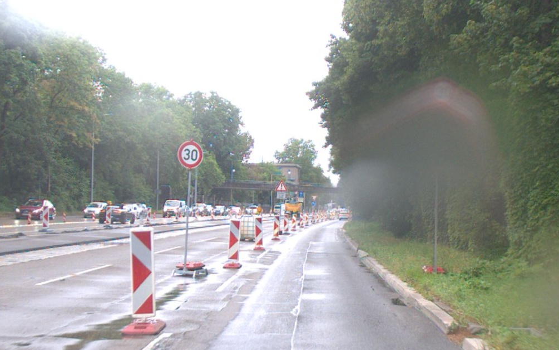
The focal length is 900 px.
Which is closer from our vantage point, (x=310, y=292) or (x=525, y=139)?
(x=310, y=292)

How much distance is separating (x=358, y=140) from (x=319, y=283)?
25.7 meters

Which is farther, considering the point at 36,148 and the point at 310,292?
the point at 36,148

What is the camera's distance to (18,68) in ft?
196

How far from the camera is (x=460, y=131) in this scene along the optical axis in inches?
1187

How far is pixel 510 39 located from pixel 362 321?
11200 mm

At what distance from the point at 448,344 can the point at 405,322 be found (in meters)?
2.14

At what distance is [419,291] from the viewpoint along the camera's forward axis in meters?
16.4

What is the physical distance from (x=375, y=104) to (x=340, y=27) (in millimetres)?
3731

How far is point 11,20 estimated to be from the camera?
5740 cm

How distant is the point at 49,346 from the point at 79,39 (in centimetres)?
6594

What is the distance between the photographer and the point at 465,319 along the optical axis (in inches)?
463

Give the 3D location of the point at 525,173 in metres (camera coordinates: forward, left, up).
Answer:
(20.68, -5.74, 0.05)

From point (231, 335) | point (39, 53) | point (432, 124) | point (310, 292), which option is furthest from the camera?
point (39, 53)

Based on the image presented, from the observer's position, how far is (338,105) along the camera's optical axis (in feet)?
150

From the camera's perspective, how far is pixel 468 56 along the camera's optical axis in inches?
1030

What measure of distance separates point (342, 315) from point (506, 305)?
8.29ft

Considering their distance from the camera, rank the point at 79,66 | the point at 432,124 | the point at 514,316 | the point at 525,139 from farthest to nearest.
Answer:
the point at 79,66
the point at 432,124
the point at 525,139
the point at 514,316

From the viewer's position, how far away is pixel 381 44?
126 feet

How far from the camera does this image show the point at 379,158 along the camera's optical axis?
42917mm

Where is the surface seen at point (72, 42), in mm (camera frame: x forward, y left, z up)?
(76657, 17231, 10532)

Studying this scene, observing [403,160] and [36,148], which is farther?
[36,148]

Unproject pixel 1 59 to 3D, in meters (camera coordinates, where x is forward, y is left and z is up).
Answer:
(57.46, 17.30, 6.80)
